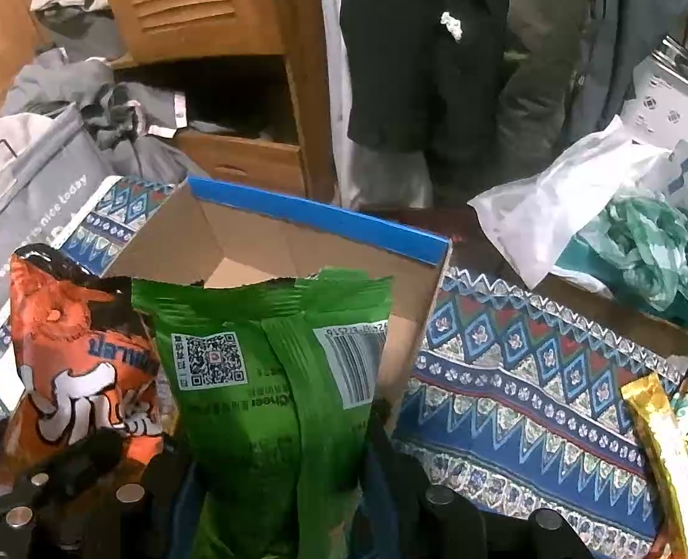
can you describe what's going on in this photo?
a black gripper is at the bottom of the view with a shiny green packet right in front of it, and an open cardboard box sits behind that on a patterned cloth. there's an orange packet on the left, a gold wrapper on the right, and some plastic bags off to the right side. in the background there's wooden furniture with clothes piled by it and more dark clothing hanging up.
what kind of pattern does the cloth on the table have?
it has rows of diamonds, zigzags and small floral motifs, mostly in blue and white.
the green snack bag seen at (275, 396) or the box seen at (318, 223) nearer to camera
Reply in plain English.
I'd say the green snack bag.
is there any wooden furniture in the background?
yes, there's a brown wooden piece with a drawer and an open compartment.
